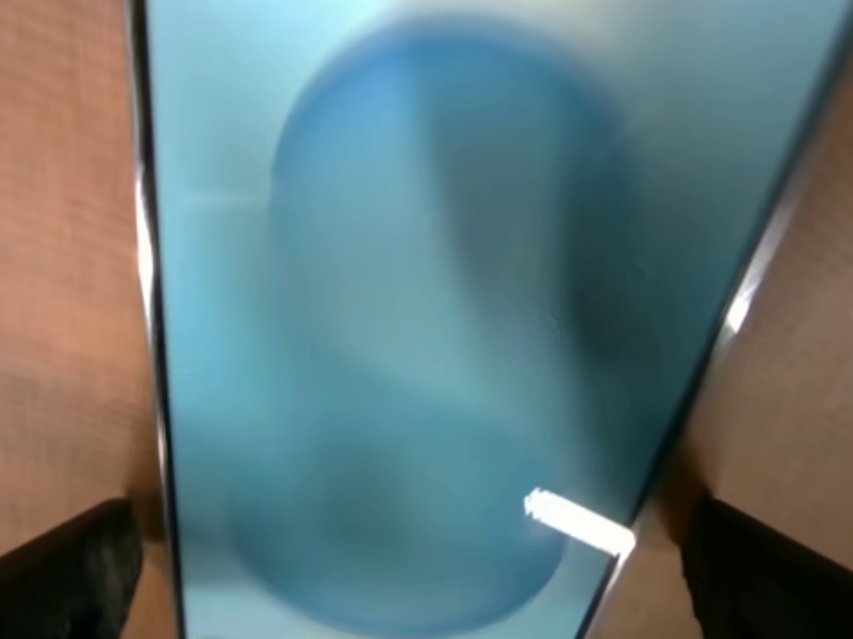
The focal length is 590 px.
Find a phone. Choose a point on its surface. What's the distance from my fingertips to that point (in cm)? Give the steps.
Where the fingertips would meet: pixel (413, 530), depth ≈ 9.5 cm
Phone: pixel (463, 180), depth ≈ 6.9 cm
Forward = object depth − fingertip depth = 6.9 − 9.5 = -2.6 cm
Right of the fingertips ≈ 0.6 cm
Down from the fingertips ≈ -5.1 cm
Total distance = √(forward² + right² + down²) = √((-2.6)² + 0.6² + (-5.1)²) = 5.8 cm
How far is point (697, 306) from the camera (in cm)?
7.7
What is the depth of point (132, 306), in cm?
7.9
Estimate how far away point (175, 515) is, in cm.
9.6
